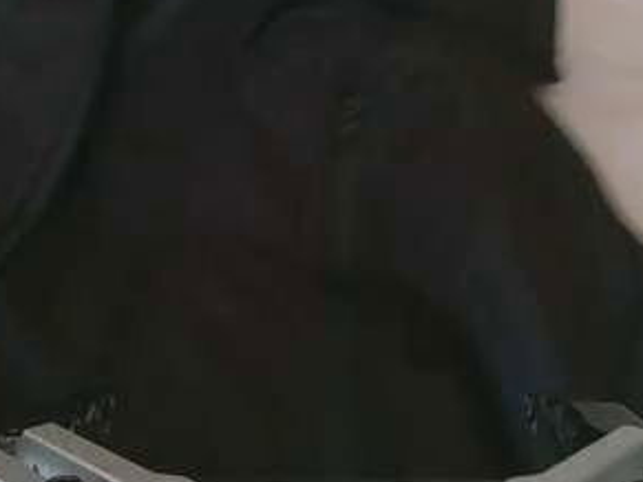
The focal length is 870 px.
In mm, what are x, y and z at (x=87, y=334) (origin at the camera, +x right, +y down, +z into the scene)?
(-84, 33, 307)

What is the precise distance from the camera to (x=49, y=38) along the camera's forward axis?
0.358m

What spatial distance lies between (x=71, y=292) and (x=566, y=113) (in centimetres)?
27.4

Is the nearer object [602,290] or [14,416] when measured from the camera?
[14,416]

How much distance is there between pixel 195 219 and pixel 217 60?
0.078 metres

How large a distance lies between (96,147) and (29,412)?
0.114 metres

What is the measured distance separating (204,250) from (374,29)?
0.419 ft

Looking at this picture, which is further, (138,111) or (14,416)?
(138,111)

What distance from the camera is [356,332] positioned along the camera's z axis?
32.8 centimetres

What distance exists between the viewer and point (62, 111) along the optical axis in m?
0.341

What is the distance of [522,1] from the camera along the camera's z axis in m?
0.418

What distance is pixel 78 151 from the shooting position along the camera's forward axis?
343 mm

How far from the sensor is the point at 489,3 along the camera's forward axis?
40.5cm

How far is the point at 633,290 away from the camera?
0.349 meters

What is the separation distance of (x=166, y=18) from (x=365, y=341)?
0.164 metres

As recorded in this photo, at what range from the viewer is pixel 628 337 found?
0.340m

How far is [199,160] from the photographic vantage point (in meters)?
0.356

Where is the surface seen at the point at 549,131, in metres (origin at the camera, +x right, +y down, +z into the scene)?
(0.095, -0.046, 0.366)

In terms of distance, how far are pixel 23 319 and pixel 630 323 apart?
229 millimetres

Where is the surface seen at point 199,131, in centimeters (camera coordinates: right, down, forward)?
(-5.1, -4.6, 36.2)
